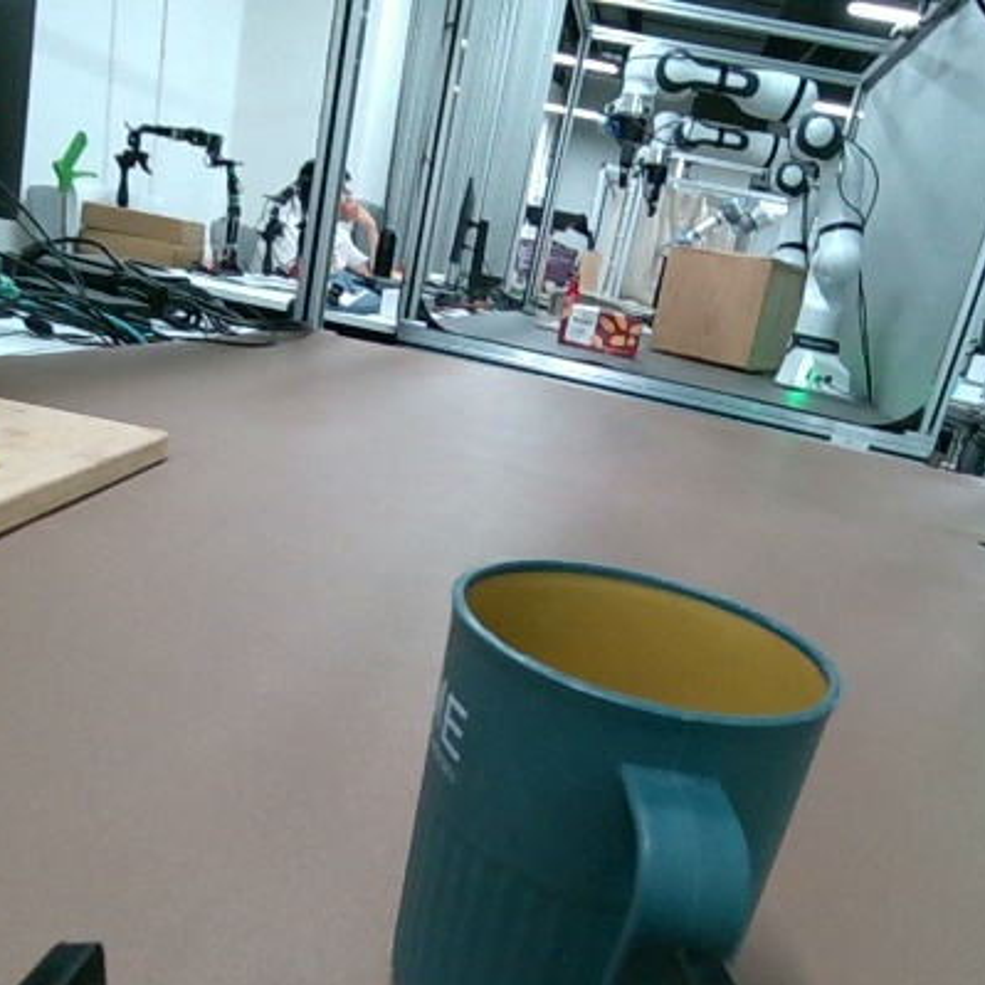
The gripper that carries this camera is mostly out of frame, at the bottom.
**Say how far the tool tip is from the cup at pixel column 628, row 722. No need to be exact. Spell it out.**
fifty-eight millimetres

